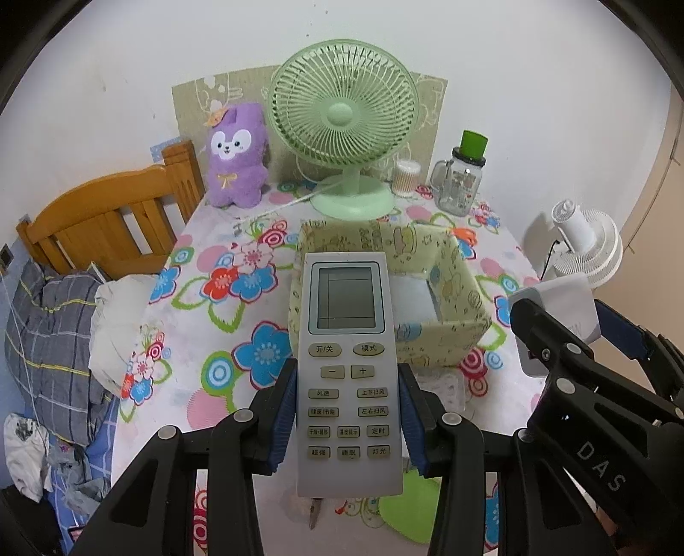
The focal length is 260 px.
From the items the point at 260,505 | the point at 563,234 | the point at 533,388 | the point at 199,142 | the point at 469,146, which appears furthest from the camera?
the point at 563,234

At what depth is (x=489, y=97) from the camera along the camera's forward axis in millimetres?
405

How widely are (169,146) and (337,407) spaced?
0.635m

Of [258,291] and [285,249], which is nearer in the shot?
[258,291]

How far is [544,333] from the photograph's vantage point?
0.087m

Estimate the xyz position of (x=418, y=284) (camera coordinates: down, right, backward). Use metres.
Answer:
(-0.021, 0.106, -0.372)

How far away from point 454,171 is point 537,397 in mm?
432

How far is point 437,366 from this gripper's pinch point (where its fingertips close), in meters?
0.199

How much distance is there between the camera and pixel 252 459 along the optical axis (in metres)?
0.061

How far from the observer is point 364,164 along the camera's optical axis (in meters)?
0.384

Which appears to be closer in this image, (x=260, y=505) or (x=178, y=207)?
(x=260, y=505)

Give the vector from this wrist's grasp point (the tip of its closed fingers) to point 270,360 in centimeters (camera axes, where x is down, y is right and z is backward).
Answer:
(3.9, -8.8, -16.7)

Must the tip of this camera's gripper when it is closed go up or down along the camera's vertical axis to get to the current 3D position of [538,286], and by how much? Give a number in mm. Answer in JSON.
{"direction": "up", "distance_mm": 41}

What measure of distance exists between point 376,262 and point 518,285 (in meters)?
0.398

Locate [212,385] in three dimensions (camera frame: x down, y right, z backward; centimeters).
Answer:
(10.3, -15.7, -27.1)

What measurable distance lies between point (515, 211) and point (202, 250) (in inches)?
33.88

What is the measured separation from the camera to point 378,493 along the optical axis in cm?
8.2

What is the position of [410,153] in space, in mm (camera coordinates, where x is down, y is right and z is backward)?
(-343, 154, -539)

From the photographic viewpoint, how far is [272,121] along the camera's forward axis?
0.319 m

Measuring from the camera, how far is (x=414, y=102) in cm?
27.8

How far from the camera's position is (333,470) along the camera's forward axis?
8.7 cm

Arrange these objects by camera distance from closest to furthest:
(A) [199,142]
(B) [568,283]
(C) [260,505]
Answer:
(B) [568,283] < (C) [260,505] < (A) [199,142]

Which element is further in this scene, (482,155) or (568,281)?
(482,155)

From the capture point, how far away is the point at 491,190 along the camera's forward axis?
61.9 cm

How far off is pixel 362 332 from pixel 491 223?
551 millimetres

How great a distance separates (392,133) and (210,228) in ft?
1.216

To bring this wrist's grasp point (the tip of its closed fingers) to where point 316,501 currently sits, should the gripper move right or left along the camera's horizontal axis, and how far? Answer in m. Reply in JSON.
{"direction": "left", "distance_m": 0.028}
